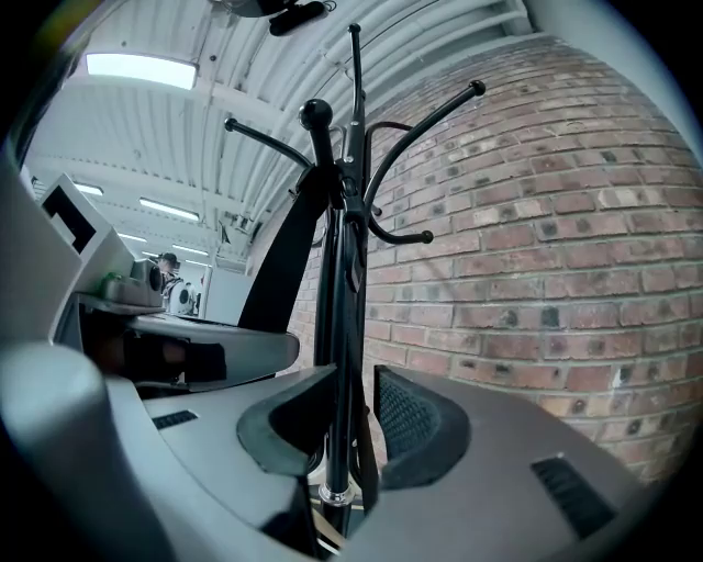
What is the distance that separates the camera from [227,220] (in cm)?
270.5

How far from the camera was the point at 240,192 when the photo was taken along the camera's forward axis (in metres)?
2.096

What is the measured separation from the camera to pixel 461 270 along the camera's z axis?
0.349m

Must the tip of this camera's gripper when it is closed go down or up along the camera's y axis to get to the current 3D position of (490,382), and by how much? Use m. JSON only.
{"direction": "down", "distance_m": 0.156}

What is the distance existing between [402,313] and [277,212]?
2.098 meters

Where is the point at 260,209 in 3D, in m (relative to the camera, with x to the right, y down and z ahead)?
(-1.261, -0.965, 1.917)

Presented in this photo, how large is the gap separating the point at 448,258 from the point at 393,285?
0.173 meters

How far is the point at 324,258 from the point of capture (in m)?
0.175

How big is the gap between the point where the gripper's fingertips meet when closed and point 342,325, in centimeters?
4.1

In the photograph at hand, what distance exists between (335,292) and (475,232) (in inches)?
14.76

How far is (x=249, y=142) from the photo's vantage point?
1283mm

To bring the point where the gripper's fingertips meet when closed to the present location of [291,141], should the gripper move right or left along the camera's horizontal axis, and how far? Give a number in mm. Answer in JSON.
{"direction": "left", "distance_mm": 504}

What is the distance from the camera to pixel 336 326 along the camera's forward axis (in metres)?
0.145

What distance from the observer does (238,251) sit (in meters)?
3.160

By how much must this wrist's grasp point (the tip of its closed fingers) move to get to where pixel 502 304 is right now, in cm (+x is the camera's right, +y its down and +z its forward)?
(30.7, -0.6, 16.7)

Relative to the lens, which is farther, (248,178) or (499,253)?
(248,178)

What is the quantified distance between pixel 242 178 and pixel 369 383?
2.733 meters

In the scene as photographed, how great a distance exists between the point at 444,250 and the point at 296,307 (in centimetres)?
83.5

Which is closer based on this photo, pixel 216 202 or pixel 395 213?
pixel 395 213

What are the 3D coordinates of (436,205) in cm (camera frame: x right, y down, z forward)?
(22.9, -21.7, 42.1)

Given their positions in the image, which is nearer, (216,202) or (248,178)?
(248,178)

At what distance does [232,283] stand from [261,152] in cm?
148.4

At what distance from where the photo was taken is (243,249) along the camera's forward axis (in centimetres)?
321.3

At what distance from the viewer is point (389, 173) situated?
0.582 m

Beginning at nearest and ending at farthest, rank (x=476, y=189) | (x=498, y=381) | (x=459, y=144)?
(x=498, y=381) → (x=476, y=189) → (x=459, y=144)

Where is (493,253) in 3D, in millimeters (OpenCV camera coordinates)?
(303, -64, 301)

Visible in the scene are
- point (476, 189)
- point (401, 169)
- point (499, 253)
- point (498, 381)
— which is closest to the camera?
point (498, 381)
